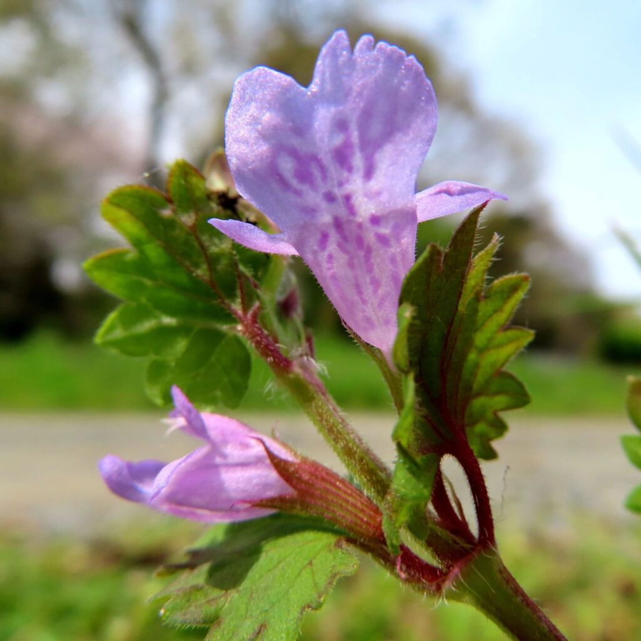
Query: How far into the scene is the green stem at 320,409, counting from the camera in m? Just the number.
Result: 0.058
